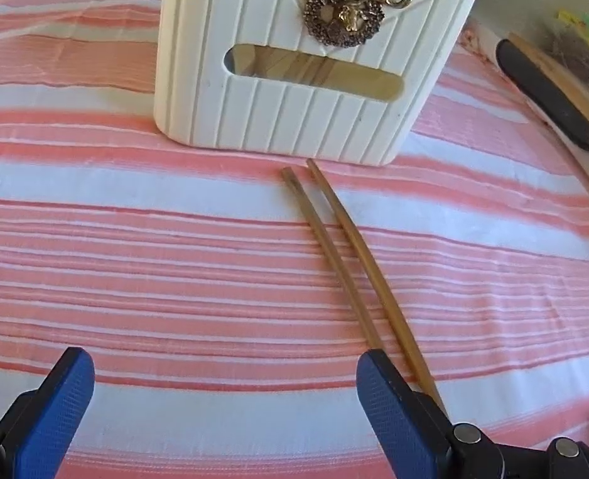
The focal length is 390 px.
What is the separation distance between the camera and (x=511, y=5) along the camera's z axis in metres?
0.722

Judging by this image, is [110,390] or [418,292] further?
[418,292]

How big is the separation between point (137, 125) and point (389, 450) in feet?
0.672

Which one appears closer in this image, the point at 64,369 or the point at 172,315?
the point at 64,369

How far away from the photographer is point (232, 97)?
7.34 inches

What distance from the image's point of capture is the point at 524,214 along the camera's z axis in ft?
0.906

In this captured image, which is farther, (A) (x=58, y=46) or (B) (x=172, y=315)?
(A) (x=58, y=46)

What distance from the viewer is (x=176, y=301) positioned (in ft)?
0.484

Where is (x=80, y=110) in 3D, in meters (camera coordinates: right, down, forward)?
(-0.127, -0.080, 0.200)

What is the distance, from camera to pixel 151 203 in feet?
0.568

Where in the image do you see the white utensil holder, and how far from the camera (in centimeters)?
[308, 55], 17.4 centimeters

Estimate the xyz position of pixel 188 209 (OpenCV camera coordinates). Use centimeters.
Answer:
(-5.0, -1.5, 17.8)

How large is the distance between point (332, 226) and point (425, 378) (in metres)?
0.087

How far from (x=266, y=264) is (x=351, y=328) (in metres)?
0.047

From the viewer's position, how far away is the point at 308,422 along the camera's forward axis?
133 millimetres

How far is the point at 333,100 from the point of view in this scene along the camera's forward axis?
0.198 m

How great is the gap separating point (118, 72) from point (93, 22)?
0.107 metres

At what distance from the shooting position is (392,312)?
0.565 ft
